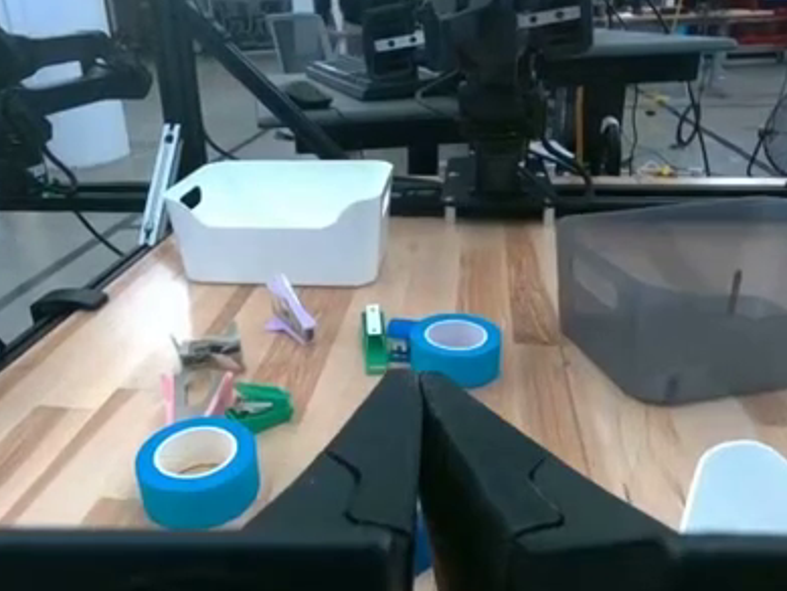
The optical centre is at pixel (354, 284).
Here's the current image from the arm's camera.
Position of the blue tape roll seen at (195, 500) w.r.t. the fingertips, camera axes x right, y up, z forward, in centimeters.
-8.7, -8.5, 20.8
